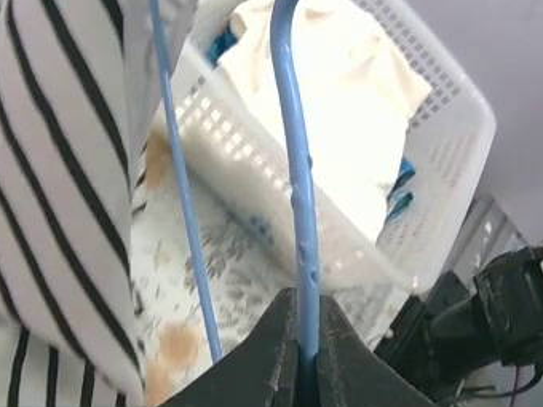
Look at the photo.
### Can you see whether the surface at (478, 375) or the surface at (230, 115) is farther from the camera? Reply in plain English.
The surface at (478, 375) is the more distant one.

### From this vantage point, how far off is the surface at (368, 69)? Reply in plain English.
The depth is 24.6 in.

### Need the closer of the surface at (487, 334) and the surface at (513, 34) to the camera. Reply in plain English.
The surface at (487, 334), I think.

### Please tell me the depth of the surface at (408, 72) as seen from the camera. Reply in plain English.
Roughly 25.8 in from the viewpoint.

